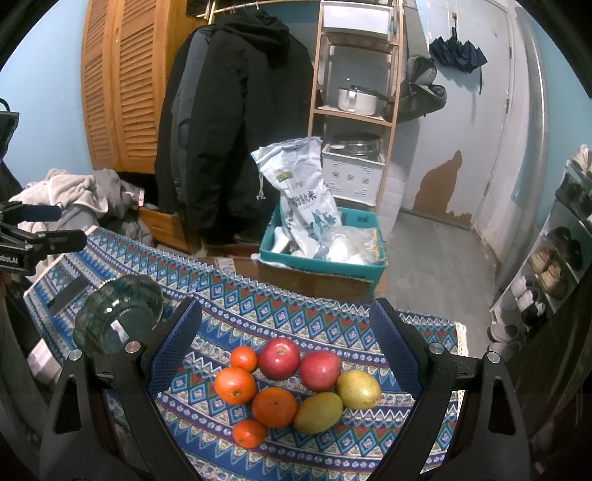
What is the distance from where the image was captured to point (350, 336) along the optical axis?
399 mm

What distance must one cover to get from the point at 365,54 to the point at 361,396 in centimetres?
114.4

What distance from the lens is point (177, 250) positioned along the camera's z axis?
1.08 m

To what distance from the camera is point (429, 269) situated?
1.08 metres

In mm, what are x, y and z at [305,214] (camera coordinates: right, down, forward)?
(53, -71, 642)

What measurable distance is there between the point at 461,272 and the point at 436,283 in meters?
0.26

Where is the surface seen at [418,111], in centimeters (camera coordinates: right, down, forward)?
(47.5, -46.1, 62.6)

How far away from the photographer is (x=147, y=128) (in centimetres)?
72.5

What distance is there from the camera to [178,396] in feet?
0.90

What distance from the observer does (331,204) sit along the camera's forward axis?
0.73 meters

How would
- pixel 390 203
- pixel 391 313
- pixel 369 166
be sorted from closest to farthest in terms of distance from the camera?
pixel 391 313 < pixel 369 166 < pixel 390 203

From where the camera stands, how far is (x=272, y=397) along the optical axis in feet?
0.88

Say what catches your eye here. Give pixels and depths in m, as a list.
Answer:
- fruits (275,407): 0.255 m

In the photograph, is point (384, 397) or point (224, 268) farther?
point (224, 268)

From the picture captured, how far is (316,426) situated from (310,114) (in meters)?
0.83

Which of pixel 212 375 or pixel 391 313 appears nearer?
pixel 391 313

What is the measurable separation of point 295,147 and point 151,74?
64.3cm

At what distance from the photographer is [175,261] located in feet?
1.71
